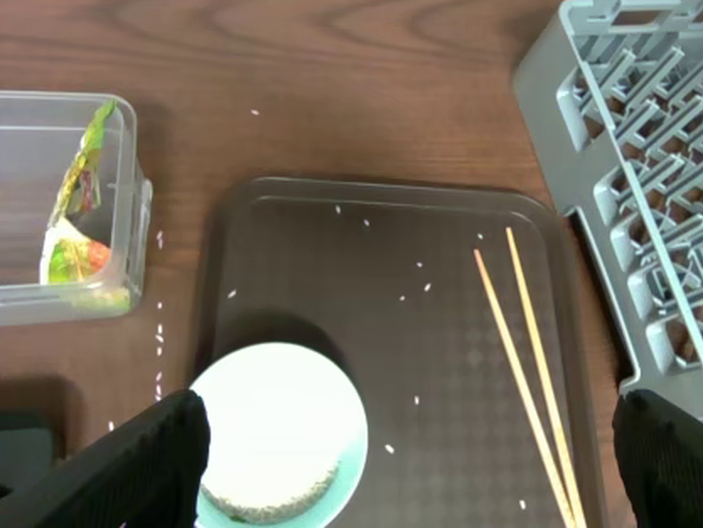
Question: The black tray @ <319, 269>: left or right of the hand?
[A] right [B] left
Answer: B

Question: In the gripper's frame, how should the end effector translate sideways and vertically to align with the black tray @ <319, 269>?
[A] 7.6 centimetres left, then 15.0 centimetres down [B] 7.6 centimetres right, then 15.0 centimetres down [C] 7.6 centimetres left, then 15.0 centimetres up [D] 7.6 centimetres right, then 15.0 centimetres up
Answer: A

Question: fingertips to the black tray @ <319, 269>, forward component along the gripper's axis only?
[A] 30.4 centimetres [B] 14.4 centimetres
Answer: A

